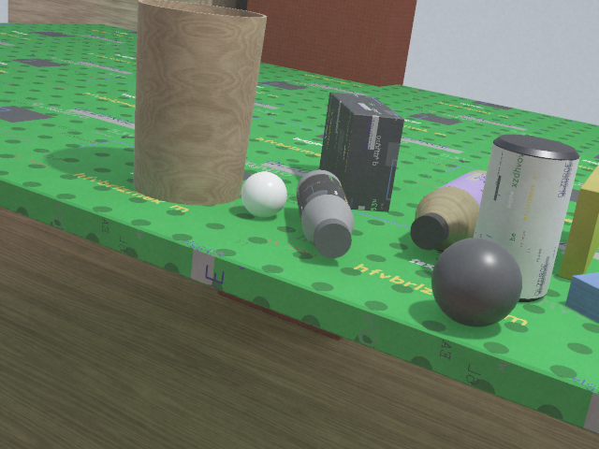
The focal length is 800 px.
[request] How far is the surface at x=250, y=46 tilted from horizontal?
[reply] ~88°
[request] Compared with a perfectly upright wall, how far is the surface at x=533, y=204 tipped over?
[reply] ~0°
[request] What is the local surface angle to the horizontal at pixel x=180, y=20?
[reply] ~88°
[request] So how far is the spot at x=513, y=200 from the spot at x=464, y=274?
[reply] ~10 cm
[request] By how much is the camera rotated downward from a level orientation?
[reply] ~18°
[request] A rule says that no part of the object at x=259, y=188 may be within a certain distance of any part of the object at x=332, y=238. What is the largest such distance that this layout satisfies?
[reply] ~1 cm
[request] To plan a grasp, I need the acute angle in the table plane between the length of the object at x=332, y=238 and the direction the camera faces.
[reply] ~6°
